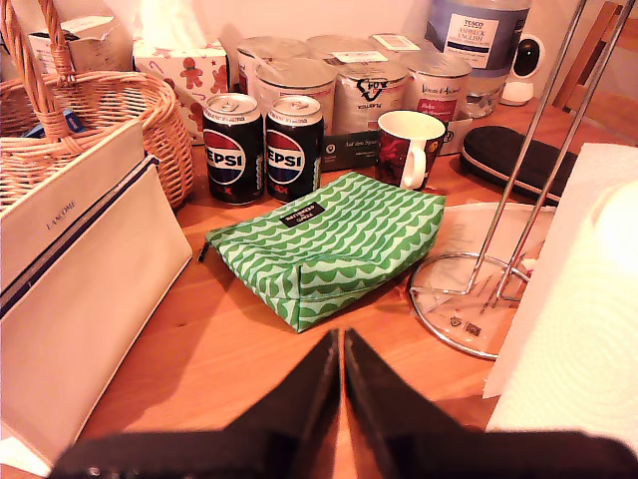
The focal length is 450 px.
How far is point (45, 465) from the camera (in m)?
0.27
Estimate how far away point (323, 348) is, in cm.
11.8
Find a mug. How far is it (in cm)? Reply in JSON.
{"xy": [409, 145], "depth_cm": 53.5}
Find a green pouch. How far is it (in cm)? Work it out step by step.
Location: (329, 240)
Edges: (245, 285), (445, 202)
Apparent size = sqrt((445 - 245)^2 + (285 - 202)^2) = 217 px
Actual size ≈ 21.9 cm
Distance = focal length * actual size / apparent size = 450 * 21.9 / 217 = 45.4 cm
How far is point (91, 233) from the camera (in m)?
0.31
